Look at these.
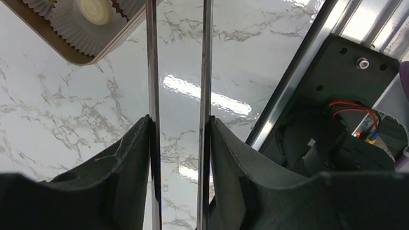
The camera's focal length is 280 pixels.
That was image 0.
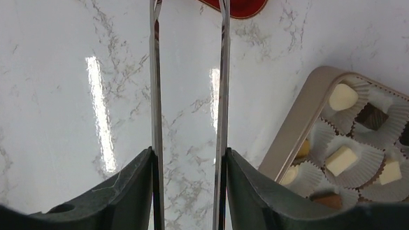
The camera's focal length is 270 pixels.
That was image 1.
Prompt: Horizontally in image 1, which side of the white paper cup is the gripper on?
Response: left

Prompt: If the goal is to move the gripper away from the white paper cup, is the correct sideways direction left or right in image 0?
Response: right

